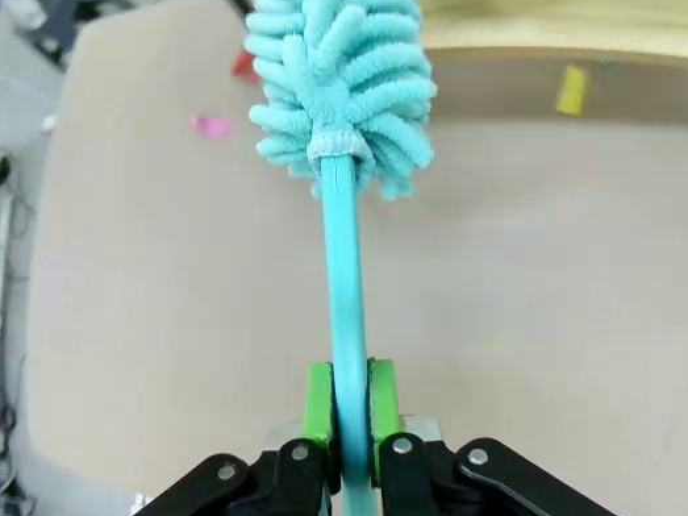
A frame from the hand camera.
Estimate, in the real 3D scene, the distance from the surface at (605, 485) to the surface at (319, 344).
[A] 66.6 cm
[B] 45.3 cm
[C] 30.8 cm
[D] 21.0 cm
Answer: [C]
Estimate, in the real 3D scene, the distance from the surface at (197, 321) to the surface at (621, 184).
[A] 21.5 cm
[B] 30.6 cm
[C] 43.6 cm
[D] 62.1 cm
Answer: [C]
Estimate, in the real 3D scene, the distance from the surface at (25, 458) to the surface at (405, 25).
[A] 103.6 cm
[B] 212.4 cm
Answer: [B]
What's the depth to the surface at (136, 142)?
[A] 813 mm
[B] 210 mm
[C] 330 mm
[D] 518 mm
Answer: [D]
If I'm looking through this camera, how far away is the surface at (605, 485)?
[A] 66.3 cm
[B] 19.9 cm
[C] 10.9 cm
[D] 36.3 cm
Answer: [D]
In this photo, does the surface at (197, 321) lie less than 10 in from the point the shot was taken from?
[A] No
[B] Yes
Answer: [A]
